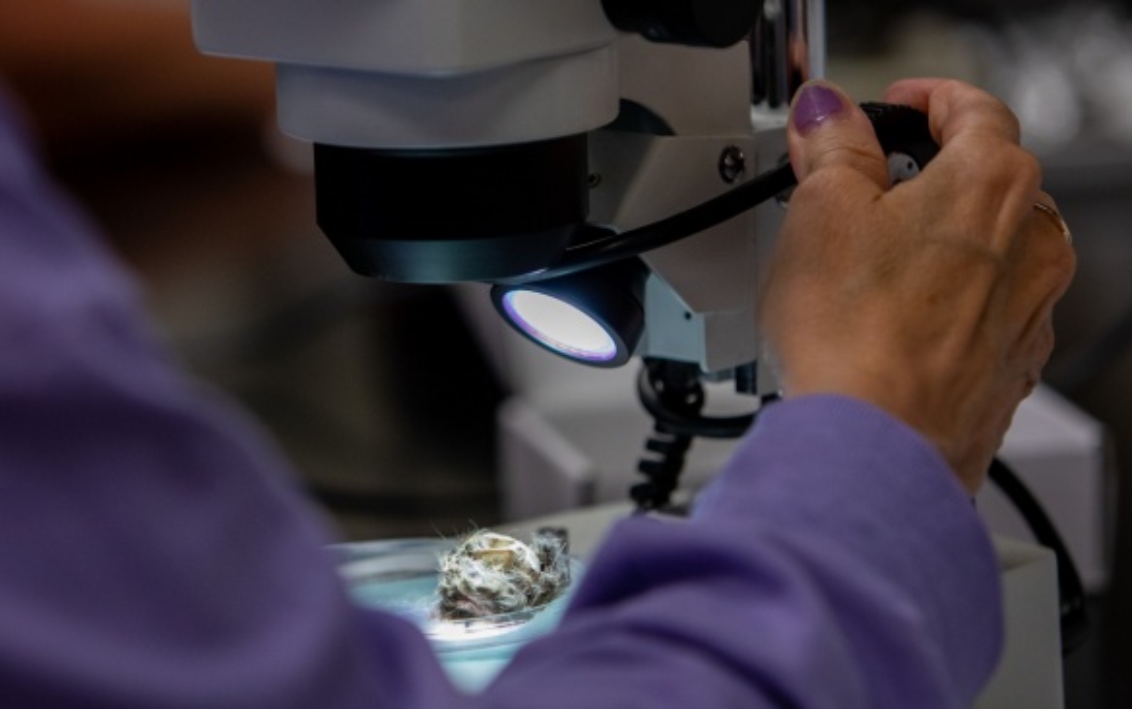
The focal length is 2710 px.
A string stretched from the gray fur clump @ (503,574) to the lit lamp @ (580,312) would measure 0.094 meters.
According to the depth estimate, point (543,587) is 0.878 meters from the camera.
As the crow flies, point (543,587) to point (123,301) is 0.311 meters.
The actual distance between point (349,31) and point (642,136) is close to 0.131 meters.
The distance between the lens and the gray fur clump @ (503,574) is 0.872 meters.
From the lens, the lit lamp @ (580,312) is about 0.904 meters away.
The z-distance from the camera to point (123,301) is 0.594 meters.
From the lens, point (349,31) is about 0.781 meters away.
